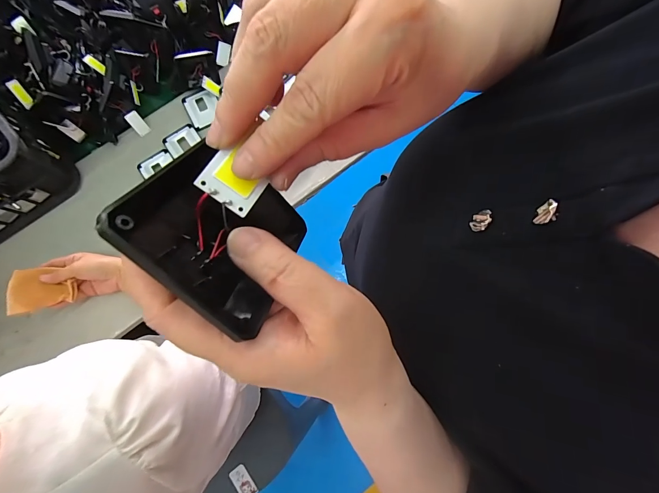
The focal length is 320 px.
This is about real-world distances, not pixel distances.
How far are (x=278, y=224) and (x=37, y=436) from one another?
312 mm

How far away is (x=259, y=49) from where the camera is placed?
0.352 feet

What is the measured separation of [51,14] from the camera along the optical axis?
700 millimetres

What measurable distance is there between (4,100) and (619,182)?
0.85m

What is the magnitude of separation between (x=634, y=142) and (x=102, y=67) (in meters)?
0.85

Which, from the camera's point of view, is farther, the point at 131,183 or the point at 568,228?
the point at 131,183

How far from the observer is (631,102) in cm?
14.8

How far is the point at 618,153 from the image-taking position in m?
0.15

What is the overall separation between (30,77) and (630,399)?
911 millimetres

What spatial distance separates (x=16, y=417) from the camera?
310 mm

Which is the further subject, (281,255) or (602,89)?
(602,89)

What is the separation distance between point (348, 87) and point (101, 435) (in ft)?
1.08

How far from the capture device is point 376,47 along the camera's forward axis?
0.10 m

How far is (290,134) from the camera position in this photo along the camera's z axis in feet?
0.39

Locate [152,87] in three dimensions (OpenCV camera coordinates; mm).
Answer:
(-380, -340, 683)

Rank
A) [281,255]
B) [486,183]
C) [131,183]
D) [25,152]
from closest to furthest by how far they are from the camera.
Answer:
1. [281,255]
2. [486,183]
3. [25,152]
4. [131,183]

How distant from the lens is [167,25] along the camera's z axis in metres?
0.63

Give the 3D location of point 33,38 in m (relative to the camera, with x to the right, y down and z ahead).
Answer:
(-0.528, -0.372, 0.568)

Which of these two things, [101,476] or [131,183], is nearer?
[101,476]

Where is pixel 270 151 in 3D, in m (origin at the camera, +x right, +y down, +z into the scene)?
(-0.023, -0.037, 0.123)

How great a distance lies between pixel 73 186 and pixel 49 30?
356 millimetres

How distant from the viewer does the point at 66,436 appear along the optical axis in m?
0.28

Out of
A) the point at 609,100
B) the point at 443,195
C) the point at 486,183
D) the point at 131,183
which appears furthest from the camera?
the point at 131,183
